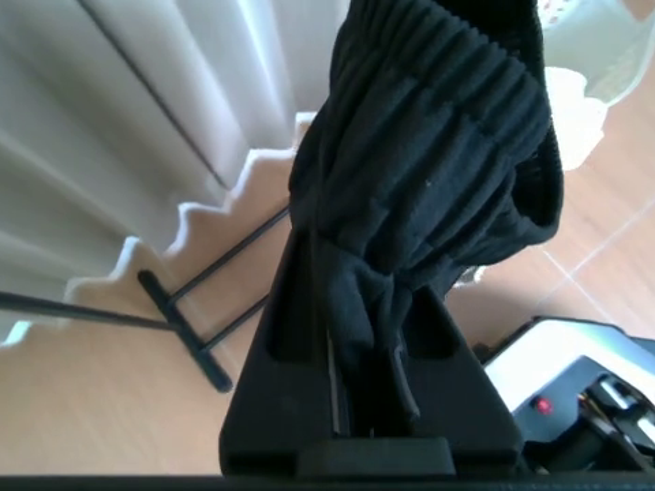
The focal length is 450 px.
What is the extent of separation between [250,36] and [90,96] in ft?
0.997

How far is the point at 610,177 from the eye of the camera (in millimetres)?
1283

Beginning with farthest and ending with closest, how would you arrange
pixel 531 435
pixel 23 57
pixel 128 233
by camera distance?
pixel 128 233, pixel 531 435, pixel 23 57

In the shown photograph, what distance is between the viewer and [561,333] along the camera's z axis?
3.056 ft

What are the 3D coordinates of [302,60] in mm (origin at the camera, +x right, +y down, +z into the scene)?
(-63, -459, 1105)

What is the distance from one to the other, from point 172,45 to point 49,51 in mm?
208

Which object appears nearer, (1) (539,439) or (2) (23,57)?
(2) (23,57)

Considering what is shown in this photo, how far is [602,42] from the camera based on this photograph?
1.129m

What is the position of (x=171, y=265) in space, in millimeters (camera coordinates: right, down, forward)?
(-444, 56, 1254)

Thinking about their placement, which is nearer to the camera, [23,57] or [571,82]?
[23,57]

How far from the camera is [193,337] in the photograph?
46.72 inches

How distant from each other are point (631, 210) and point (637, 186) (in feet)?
0.254

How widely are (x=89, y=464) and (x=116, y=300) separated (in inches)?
16.98

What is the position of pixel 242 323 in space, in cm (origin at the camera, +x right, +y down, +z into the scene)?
(-23.2, 21.3, 120.5)

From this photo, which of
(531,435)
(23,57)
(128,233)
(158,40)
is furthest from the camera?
(128,233)

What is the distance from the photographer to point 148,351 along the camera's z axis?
121.0cm

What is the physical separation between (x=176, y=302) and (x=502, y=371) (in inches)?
33.05

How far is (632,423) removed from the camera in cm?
96.2

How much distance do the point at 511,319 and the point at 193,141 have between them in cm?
91.3

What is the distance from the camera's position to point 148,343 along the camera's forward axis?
1.216m

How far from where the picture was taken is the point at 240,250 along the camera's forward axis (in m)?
1.254

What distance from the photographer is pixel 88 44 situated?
24.20 inches
